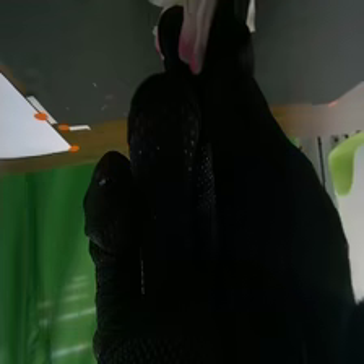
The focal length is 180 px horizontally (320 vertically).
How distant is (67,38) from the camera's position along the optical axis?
0.139 meters

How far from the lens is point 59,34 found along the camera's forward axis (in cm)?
13.7

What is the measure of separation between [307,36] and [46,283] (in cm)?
142.6

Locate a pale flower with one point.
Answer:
[197, 36]

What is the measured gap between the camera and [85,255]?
119.4 cm

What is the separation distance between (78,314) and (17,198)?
1.801ft

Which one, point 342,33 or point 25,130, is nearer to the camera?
point 342,33

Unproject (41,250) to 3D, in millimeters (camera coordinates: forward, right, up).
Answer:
(1131, -885, -246)

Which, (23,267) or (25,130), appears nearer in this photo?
(25,130)

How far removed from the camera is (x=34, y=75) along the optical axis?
0.163 meters

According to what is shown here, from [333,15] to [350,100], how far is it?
0.664 feet

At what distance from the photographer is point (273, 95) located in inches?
10.04

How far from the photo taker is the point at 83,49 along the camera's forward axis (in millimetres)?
150

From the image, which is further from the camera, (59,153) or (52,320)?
(52,320)

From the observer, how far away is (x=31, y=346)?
107.0cm

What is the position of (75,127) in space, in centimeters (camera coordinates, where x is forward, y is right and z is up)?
(24.4, -14.5, 4.0)

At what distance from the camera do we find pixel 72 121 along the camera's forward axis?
9.05 inches

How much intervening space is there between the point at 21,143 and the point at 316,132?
21.71 inches
